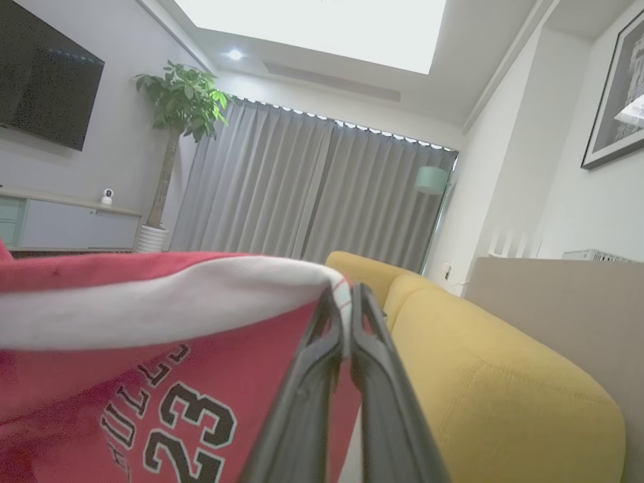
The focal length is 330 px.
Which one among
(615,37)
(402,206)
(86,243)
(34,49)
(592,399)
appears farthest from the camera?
(402,206)

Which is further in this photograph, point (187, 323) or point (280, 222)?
point (280, 222)

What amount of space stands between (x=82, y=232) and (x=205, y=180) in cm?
176.6

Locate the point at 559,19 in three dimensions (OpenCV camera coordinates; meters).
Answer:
(1.216, -1.143, 1.661)

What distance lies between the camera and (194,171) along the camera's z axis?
165.04 inches

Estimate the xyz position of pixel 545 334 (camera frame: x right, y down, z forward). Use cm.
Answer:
(59.5, 24.6, 82.1)

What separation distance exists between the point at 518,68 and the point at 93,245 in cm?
329.2

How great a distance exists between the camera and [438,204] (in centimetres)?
370.9

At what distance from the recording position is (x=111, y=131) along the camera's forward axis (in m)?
3.00

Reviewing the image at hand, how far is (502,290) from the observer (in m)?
1.22

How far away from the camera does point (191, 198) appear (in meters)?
4.19

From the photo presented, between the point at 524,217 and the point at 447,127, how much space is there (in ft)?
7.71

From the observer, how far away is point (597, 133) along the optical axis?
1.32 m

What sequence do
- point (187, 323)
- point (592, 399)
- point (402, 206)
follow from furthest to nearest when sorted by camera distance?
point (402, 206) → point (592, 399) → point (187, 323)

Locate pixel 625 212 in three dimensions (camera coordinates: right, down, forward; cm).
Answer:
(102.5, -10.0, 104.1)

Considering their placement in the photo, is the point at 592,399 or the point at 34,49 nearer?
the point at 592,399

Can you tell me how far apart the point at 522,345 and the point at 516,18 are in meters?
2.27

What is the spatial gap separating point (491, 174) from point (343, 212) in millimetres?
2108

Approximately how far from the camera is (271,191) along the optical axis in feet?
13.24

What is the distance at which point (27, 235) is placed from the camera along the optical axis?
2.19 meters

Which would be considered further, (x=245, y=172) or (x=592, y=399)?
(x=245, y=172)

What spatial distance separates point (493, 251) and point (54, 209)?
2.79m

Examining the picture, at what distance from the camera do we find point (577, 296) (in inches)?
29.09
